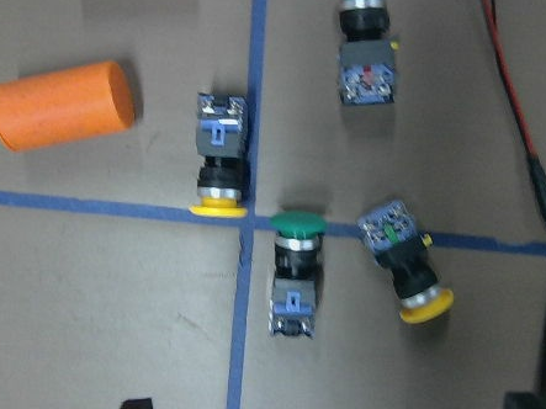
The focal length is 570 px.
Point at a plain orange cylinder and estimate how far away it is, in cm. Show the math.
Pixel: (83, 102)
Edge pixels: (54, 73), (67, 140)
Size in the image = √((67 − 54)² + (140 − 73)²) = 68 px
Real size ≈ 4.4 cm
Depth = focal length × real size ÷ size in the image = 570 × 4.4 ÷ 68 = 36.9 cm
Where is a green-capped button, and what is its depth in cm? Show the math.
Pixel: (293, 226)
Edge pixels: (271, 224), (325, 224)
Size in the image = 325 − 271 = 54 px
Real size ≈ 3.6 cm
Depth = focal length × real size ÷ size in the image = 570 × 3.6 ÷ 54 = 38.0 cm
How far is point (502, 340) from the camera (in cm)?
41.2
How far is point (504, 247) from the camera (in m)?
0.41
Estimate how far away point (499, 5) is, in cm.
38.7
